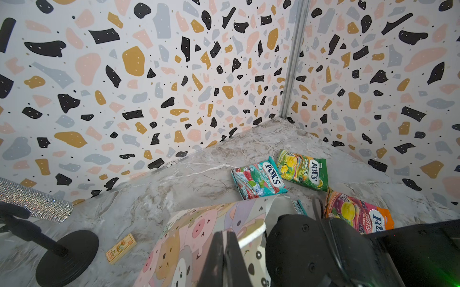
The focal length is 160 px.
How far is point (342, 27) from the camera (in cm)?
55.1
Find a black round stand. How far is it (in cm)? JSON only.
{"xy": [58, 270], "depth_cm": 35.0}
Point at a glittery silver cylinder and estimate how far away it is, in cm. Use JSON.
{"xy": [50, 208], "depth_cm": 28.9}
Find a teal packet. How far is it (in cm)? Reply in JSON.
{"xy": [257, 179], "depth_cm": 48.8}
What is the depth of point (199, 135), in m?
0.654
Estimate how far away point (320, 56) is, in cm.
63.3
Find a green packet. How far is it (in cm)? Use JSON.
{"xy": [304, 169], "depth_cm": 52.0}
